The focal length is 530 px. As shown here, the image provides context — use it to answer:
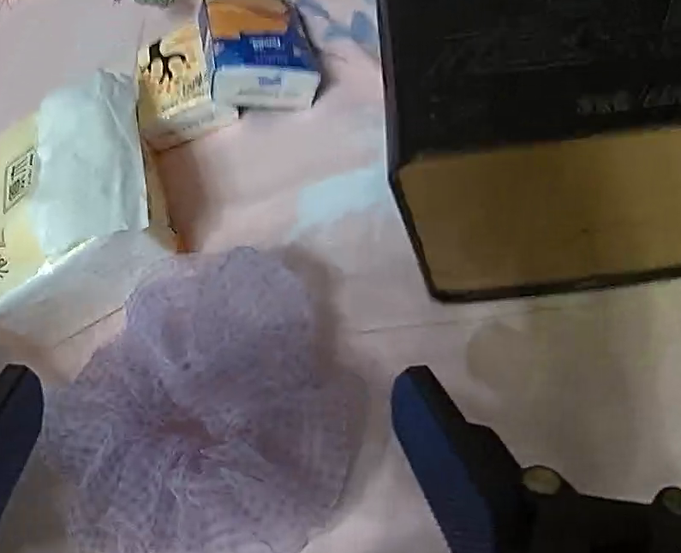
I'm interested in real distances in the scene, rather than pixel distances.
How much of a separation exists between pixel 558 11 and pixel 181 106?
0.625 ft

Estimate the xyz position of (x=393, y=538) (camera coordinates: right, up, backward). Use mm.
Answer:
(22, -88, -163)

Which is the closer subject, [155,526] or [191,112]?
[155,526]

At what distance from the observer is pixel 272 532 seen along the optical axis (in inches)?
6.12

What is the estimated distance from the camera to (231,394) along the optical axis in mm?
172

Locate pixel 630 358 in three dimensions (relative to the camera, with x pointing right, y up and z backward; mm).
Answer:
(104, -30, -165)

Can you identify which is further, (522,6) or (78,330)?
(78,330)

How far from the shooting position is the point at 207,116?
25.4 centimetres

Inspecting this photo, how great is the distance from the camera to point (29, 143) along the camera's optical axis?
228 millimetres

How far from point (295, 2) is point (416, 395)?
0.258 meters

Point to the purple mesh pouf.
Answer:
(209, 426)

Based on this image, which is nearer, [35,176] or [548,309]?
[548,309]

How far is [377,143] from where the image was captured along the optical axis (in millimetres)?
232

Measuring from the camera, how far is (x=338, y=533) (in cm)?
16.9

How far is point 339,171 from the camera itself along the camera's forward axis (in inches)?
9.12

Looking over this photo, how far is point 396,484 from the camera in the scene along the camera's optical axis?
17.2 cm

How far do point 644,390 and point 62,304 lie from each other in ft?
0.785
